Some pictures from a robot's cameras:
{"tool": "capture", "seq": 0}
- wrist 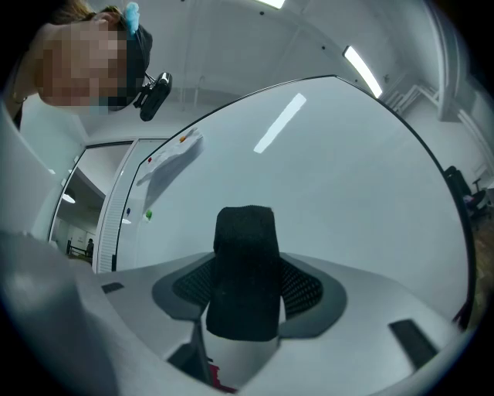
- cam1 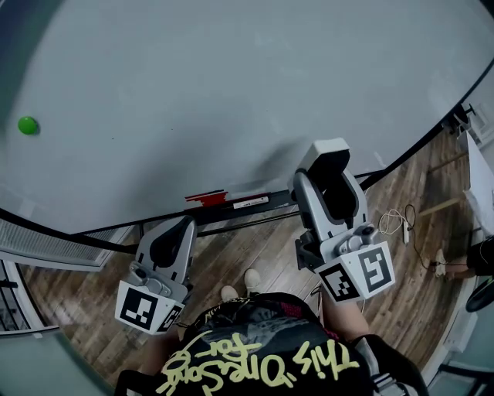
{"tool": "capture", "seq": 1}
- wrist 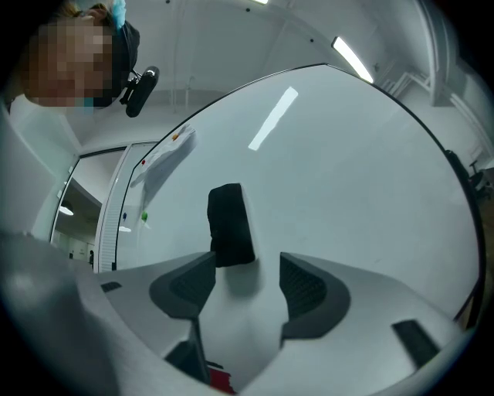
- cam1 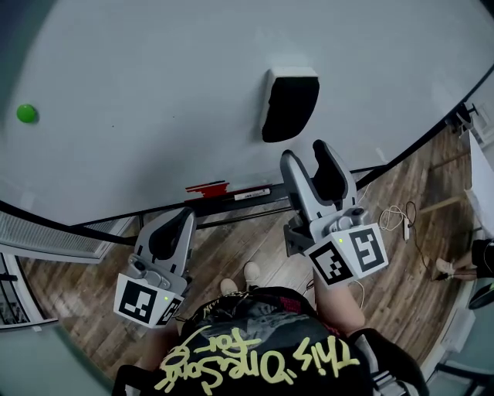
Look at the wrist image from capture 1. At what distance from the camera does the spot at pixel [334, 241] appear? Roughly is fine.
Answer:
~119 mm
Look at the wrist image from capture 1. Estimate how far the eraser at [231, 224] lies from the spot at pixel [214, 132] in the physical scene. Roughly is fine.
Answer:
~276 mm
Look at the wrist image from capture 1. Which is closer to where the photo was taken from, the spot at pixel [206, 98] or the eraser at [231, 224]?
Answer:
The eraser at [231, 224]
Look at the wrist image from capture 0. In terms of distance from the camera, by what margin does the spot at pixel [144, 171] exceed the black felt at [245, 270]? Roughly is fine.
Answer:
~424 mm
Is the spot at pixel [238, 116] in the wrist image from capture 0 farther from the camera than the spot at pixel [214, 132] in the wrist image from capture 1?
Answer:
Yes
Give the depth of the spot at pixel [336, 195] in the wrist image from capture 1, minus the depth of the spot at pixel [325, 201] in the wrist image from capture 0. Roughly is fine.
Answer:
-27 mm
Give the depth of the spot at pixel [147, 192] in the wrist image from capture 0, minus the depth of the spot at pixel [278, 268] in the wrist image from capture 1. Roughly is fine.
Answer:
258 mm
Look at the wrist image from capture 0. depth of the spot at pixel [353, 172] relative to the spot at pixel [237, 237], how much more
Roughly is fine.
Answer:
~60 mm
